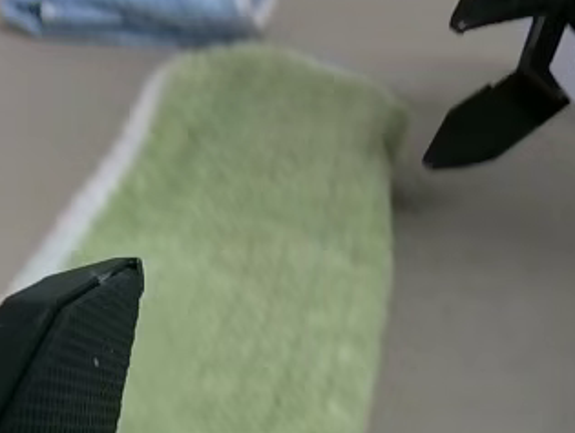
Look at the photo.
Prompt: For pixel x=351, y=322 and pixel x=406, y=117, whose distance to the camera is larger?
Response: That would be pixel x=406, y=117.

